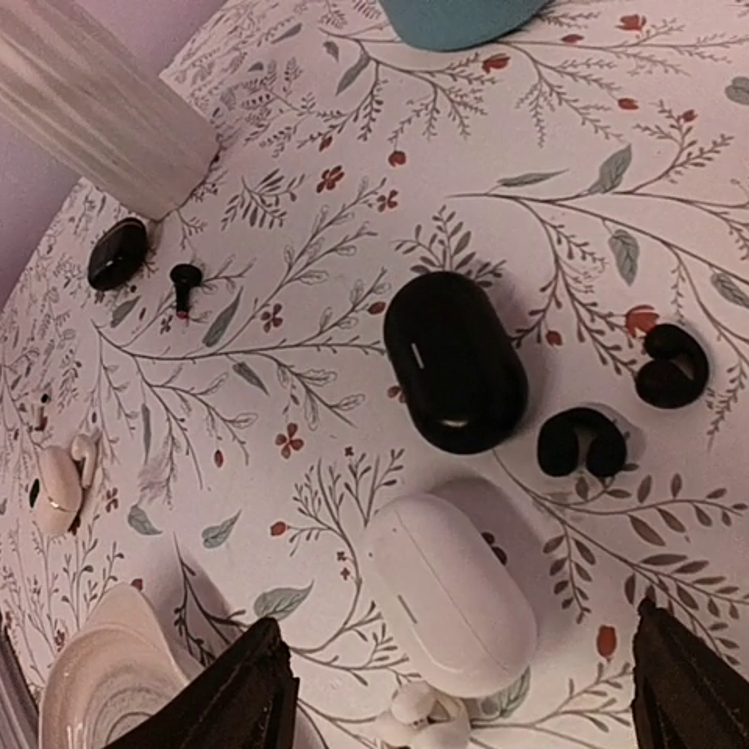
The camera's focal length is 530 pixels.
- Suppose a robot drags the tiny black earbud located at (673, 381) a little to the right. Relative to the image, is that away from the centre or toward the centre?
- away from the centre
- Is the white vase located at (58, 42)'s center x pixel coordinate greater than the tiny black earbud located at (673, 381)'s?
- no
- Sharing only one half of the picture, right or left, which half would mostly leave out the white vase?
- right
